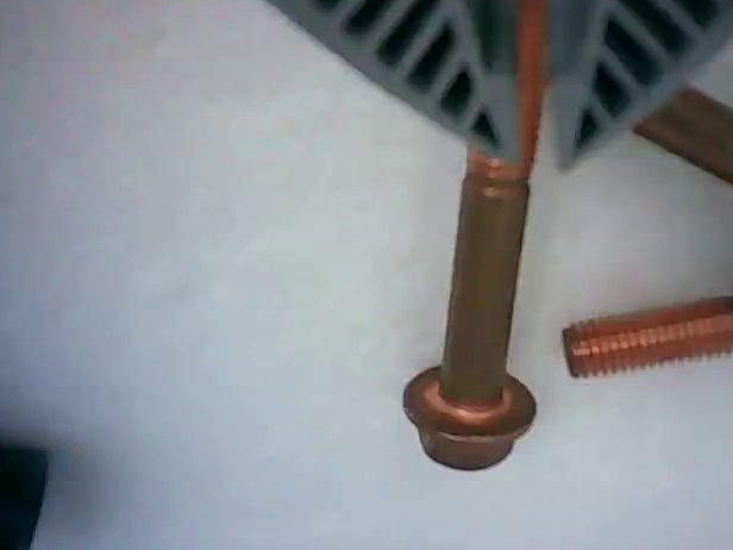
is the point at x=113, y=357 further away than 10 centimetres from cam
Yes

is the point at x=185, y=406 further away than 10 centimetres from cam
Yes

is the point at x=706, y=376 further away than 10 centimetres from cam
Yes

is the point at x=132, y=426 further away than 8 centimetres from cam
Yes

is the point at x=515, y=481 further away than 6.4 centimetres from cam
Yes

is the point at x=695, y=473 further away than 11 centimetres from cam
Yes

